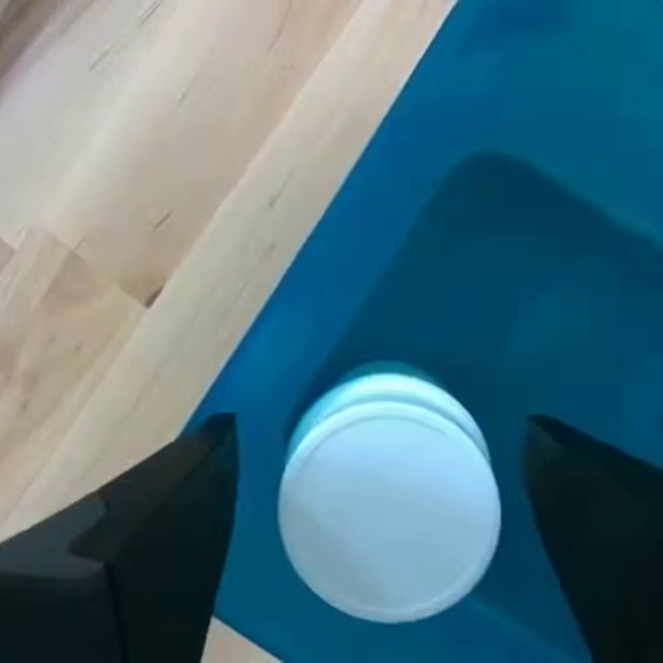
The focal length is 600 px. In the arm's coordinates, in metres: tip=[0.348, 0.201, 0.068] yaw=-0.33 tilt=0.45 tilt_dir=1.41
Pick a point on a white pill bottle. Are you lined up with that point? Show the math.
White pill bottle: pixel (393, 498)
Where the gripper would land: (384, 441)
Gap right in the picture ≈ 0.002 m
Gap up in the picture ≈ -0.008 m
Picture right, in the arm's axes = (cos(yaw), sin(yaw)) = (cos(-0.33), sin(-0.33)) = (0.946, -0.324)
Picture up, in the arm's axes = (-sin(yaw), cos(yaw)) = (0.324, 0.946)
Move = gap right × picture right + gap up × picture up = 0.002 × (0.946, -0.324) + (-0.008) × (0.324, 0.946) = (-0.001, -0.008) m
Target = tip + move = (0.348, 0.201) + (-0.001, -0.008) = (0.347, 0.193) m
Distance to move = √((-0.001)² + (-0.008)²) = 0.008 m
Lined up (within 0.02 m)? 0.008 < 0.02, so yes
